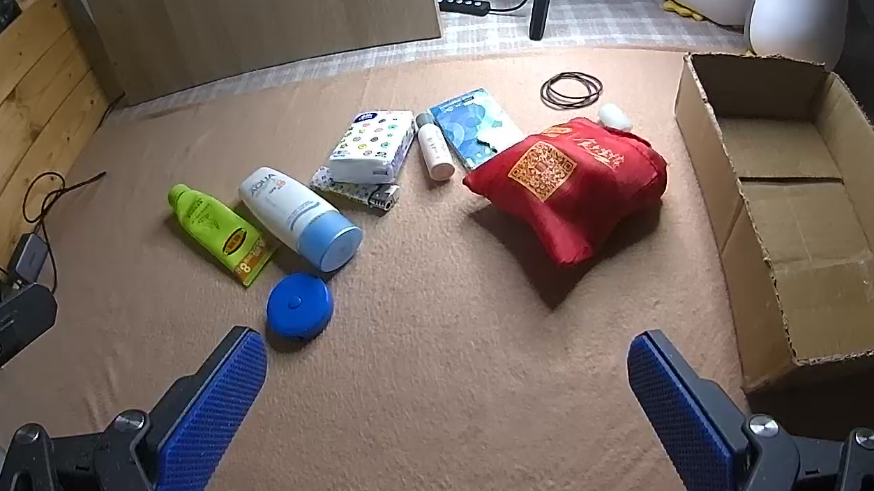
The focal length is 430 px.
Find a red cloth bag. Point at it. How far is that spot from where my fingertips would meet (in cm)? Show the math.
Where the fingertips would meet: pixel (448, 327), depth ≈ 12.9 cm
Red cloth bag: pixel (576, 178), depth ≈ 26.8 cm
Ahead = object depth - fingertip depth = 26.8 - 12.9 = 13.9 cm
Right of the fingertips ≈ 8.3 cm
Down from the fingertips ≈ -5.6 cm
Distance = sqrt(ahead^2 + right^2 + down^2) = sqrt(13.9^2 + 8.3^2 + (-5.6)^2) = 17.1 cm
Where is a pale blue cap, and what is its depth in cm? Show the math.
Position in the image: (328, 244)
Edges: (312, 263), (347, 219)
Span in pixels = sqrt((347 - 312)^2 + (263 - 219)^2) = 56 px
Actual span ≈ 4.1 cm
Depth = focal length * actual span / span in pixels = 430 * 4.1 / 56 = 31.5 cm
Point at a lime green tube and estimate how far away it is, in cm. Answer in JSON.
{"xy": [220, 231], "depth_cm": 34.3}
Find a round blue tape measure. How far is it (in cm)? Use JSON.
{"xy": [301, 307], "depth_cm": 28.2}
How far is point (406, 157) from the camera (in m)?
0.37
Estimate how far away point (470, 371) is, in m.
0.25
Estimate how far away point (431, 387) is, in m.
0.25
